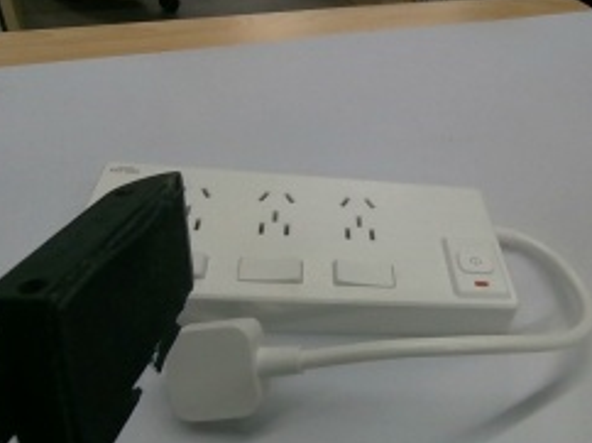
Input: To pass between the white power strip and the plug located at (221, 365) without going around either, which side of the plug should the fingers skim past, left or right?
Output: Right.
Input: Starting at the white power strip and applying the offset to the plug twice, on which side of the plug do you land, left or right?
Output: Left.
